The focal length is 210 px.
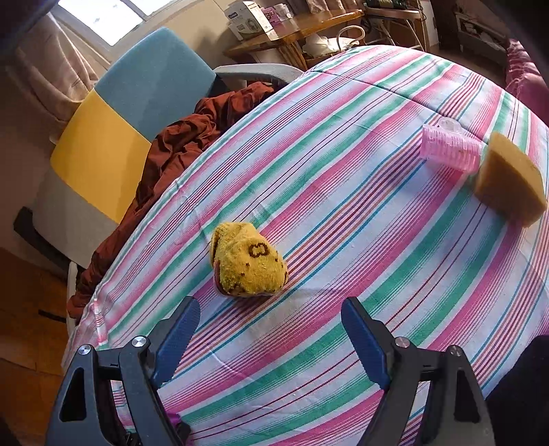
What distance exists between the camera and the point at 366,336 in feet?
0.26

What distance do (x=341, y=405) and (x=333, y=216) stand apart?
0.16 metres

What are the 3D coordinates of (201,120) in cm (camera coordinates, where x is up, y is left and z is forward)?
(30.4, 17.5, 46.0)

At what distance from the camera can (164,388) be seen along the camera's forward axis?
0.19 meters

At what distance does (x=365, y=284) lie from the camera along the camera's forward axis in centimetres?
14.9

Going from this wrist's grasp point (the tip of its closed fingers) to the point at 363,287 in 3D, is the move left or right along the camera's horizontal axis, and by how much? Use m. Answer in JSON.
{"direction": "right", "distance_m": 0.071}

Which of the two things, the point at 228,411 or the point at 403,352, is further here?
the point at 228,411

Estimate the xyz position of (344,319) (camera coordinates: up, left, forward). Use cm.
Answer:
(-4.6, -4.2, 10.8)

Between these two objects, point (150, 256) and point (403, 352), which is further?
point (150, 256)

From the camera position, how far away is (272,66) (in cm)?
41.6

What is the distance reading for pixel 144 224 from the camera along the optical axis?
33.8cm

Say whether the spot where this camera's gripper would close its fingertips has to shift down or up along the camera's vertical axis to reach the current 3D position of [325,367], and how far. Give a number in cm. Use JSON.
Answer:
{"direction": "down", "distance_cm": 6.1}

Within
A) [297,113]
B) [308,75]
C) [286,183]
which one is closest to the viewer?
[286,183]

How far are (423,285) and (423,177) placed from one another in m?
0.10

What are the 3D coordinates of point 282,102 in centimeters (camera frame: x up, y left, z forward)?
(22.9, -2.1, 29.7)

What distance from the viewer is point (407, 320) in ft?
0.40

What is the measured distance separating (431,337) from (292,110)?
1.067 feet

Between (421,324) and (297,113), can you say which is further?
(297,113)

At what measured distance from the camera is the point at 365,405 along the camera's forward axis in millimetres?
107

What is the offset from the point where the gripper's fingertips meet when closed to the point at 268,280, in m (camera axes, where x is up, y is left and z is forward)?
(0.006, 0.002, 0.026)

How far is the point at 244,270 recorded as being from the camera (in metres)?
0.15

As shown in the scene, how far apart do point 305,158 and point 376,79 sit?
0.666 ft

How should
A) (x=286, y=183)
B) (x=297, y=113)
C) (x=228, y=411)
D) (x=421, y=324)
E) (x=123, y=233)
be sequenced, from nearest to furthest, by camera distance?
(x=421, y=324) < (x=228, y=411) < (x=286, y=183) < (x=297, y=113) < (x=123, y=233)

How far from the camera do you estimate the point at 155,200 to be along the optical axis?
1.184 ft

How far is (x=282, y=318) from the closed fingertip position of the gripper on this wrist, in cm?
5.1

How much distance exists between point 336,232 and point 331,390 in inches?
5.20

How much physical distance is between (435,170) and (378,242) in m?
0.10
